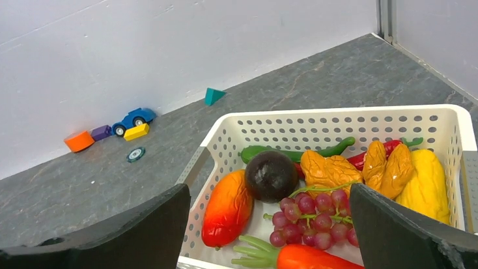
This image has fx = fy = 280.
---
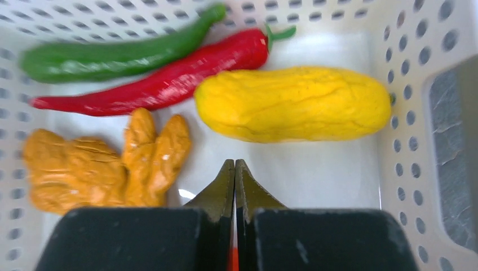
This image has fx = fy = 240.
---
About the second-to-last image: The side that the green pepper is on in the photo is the right.
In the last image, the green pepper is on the left.
